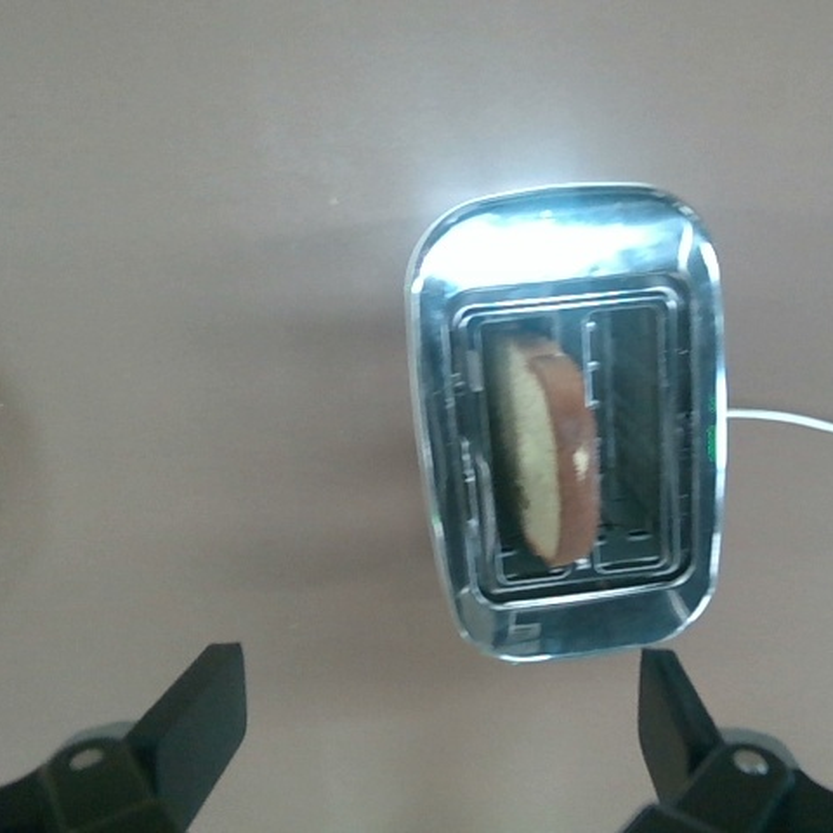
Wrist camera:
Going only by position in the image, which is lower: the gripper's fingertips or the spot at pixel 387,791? In the image, the spot at pixel 387,791 appears lower than the gripper's fingertips.
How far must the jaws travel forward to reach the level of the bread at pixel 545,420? Counting only the direction the gripper points, the bread at pixel 545,420 is ahead of the jaw tips by 13.0 cm.
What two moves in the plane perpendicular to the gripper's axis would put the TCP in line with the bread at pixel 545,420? The alignment correction needed for the bread at pixel 545,420 in gripper coordinates is 3.4 cm right and 4.4 cm up.
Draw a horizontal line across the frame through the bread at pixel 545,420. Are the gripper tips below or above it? The gripper tips appear below the bread at pixel 545,420 in the frame.
